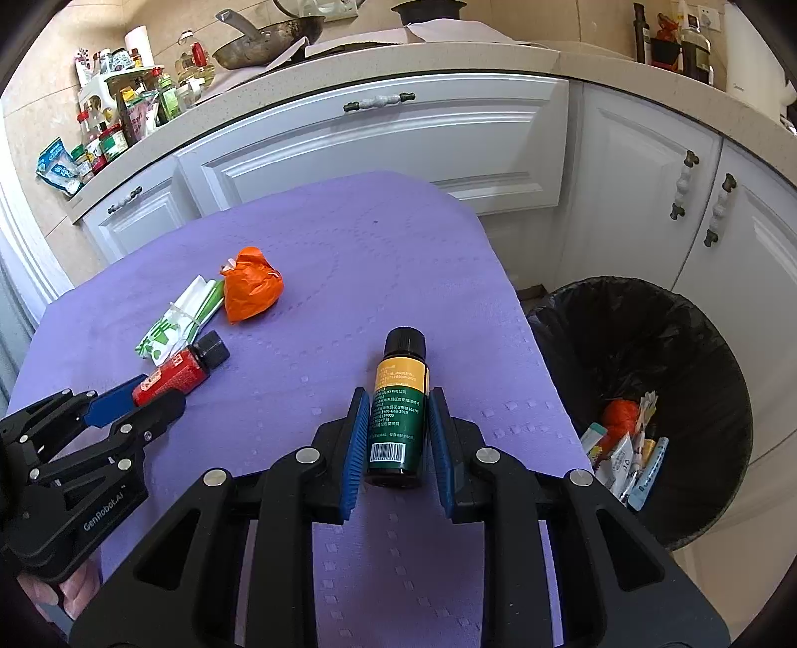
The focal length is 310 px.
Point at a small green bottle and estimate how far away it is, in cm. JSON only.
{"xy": [397, 426], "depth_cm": 10.4}
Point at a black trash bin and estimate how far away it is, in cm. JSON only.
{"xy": [610, 336], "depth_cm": 30.1}
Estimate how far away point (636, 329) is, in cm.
28.0
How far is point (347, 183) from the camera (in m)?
0.324
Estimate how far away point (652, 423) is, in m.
0.254
